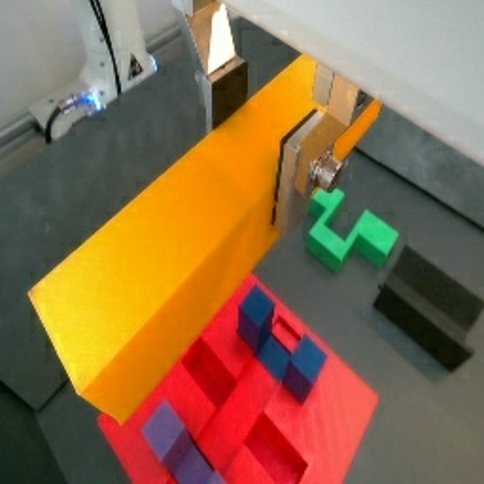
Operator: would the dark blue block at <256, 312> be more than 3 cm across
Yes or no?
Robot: Yes.
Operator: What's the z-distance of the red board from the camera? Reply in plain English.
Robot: Roughly 33.9 cm from the viewpoint.
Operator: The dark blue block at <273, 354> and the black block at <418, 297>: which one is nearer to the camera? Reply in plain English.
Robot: Pretty sure it's the dark blue block.
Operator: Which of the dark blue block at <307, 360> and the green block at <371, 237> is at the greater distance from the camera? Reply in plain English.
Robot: I'd go with the green block.
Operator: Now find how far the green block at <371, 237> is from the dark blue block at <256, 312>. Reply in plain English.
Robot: roughly 25.5 cm
